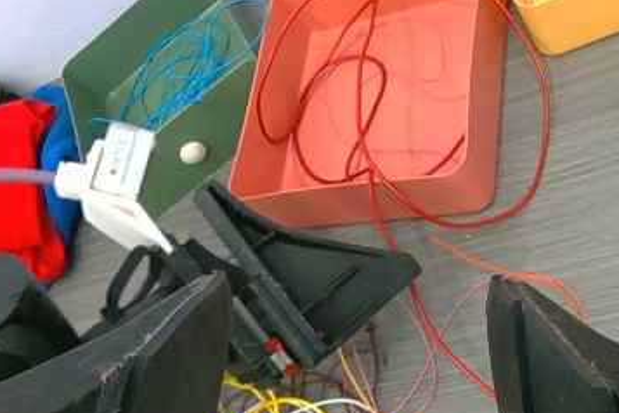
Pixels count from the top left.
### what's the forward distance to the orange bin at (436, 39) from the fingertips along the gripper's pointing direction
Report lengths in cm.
36.7 centimetres.

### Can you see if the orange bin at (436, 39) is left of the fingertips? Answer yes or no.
No.

